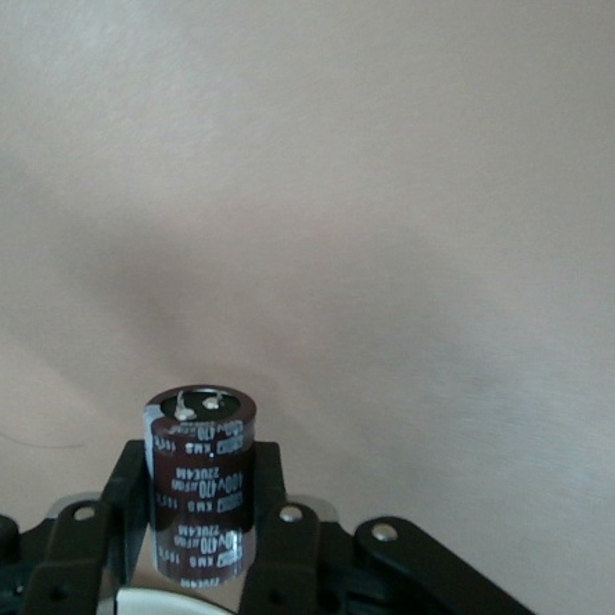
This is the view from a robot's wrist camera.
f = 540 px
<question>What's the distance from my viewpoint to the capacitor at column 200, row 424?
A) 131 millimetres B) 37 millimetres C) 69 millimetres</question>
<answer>A</answer>
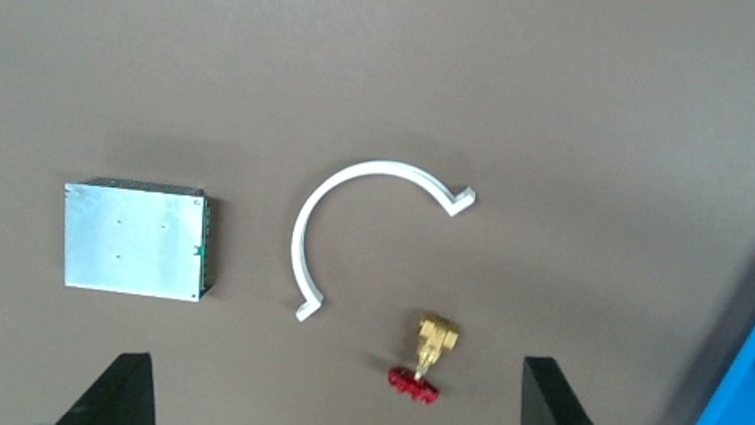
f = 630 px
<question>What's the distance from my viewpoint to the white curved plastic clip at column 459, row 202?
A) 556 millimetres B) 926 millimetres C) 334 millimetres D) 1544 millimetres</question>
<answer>A</answer>
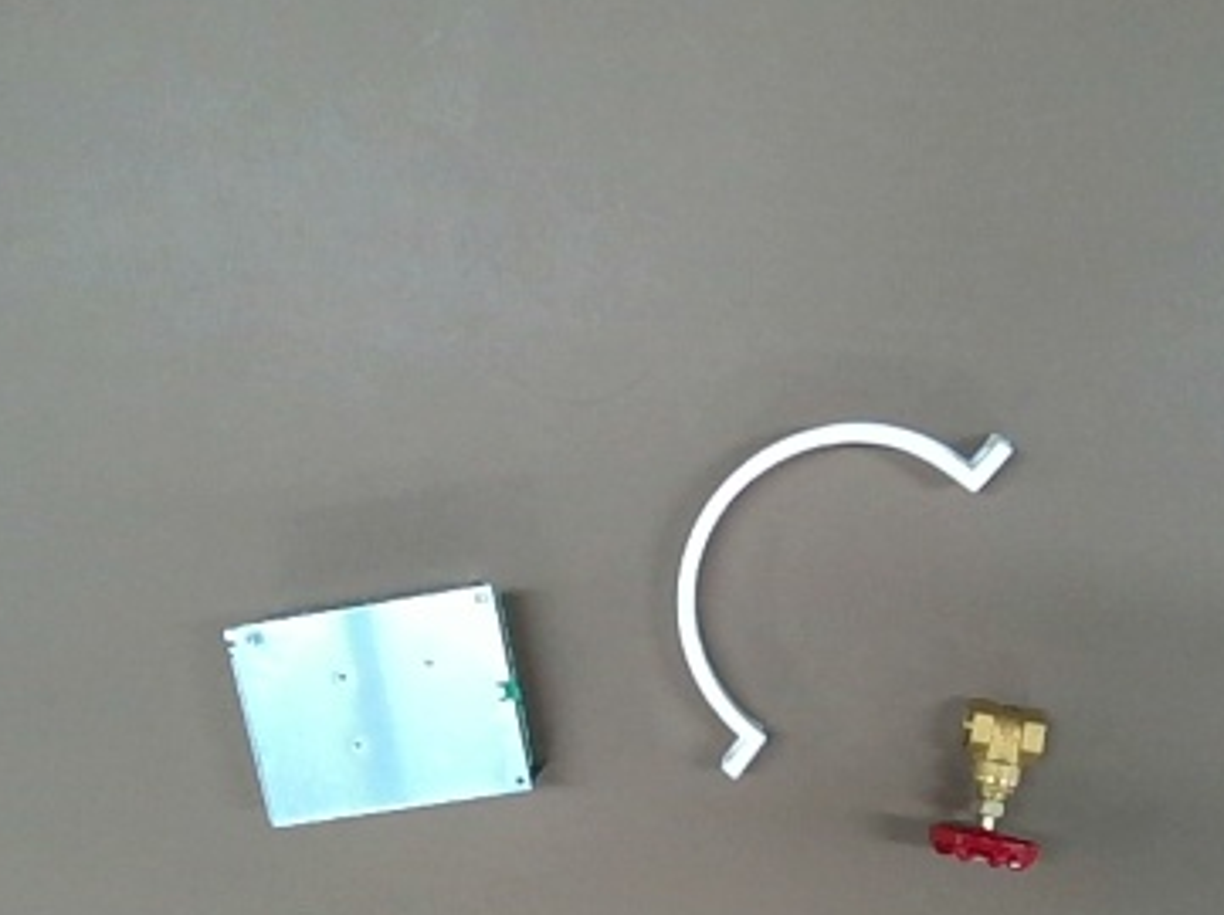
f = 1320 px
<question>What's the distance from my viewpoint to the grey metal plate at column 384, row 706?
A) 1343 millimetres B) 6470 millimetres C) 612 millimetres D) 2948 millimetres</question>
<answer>C</answer>
